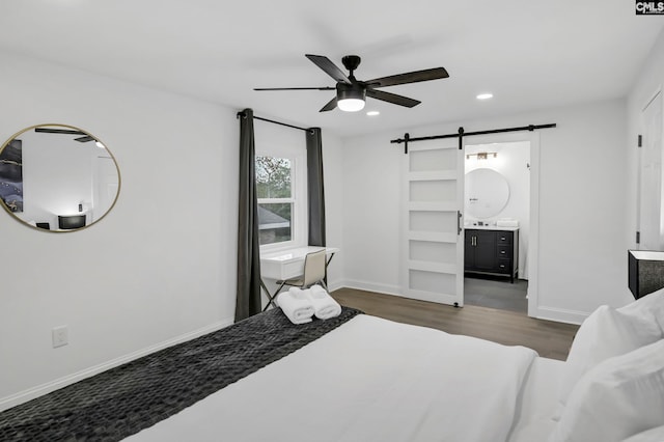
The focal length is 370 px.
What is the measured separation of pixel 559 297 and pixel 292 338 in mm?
3465

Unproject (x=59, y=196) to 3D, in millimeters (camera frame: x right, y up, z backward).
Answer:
(-1995, 179, -2676)

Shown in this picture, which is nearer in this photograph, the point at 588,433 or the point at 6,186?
the point at 588,433

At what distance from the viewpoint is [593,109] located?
12.6ft

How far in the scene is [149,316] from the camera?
10.6ft

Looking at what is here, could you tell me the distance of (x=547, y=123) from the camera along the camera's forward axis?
4.09 m

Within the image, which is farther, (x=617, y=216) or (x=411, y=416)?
(x=617, y=216)

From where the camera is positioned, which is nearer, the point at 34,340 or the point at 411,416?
the point at 411,416

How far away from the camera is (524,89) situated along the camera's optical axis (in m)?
3.34

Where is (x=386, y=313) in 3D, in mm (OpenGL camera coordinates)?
(661, -1127, -4434)

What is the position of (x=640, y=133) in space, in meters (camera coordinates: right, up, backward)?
(2.52, 0.72, -2.98)

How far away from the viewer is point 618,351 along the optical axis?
4.07ft

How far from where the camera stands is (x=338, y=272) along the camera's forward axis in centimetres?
572

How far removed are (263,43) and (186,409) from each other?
2.07 metres

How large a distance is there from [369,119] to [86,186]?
3075 mm

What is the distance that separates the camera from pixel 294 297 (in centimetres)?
246

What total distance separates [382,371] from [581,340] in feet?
2.67

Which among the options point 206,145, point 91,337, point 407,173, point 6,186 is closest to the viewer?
point 6,186

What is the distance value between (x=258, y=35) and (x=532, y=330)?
377cm

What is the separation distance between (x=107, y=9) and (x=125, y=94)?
121cm

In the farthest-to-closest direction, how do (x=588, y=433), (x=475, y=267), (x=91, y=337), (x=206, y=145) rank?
(x=475, y=267), (x=206, y=145), (x=91, y=337), (x=588, y=433)

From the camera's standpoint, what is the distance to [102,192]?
2.89 meters

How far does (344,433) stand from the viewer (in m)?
1.24
